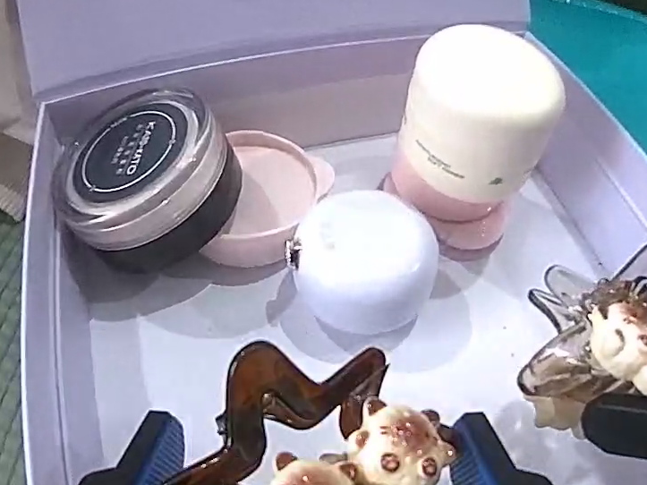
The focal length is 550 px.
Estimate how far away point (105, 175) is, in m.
0.178
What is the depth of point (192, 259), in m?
0.216
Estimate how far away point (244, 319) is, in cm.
20.2
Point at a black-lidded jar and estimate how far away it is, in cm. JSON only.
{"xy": [148, 183], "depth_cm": 17.1}
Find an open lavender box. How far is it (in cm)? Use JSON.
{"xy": [49, 416], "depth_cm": 13.3}
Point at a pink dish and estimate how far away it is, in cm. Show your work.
Location: (268, 201)
Opposite edges: (256, 266), (284, 139)
Apparent span = √((284 − 256)² + (266 − 139)²) = 130 px
Physical span ≈ 5.1 cm
Distance from the camera = focal length × physical span ÷ apparent span = 550 × 5.1 ÷ 130 = 21.6 cm
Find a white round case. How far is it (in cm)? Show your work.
Location: (367, 273)
Opposite edges: (324, 326), (400, 200)
Apparent span = √((400 − 324)² + (326 − 200)²) = 147 px
Physical span ≈ 5.2 cm
Distance from the camera = focal length × physical span ÷ apparent span = 550 × 5.2 ÷ 147 = 19.5 cm
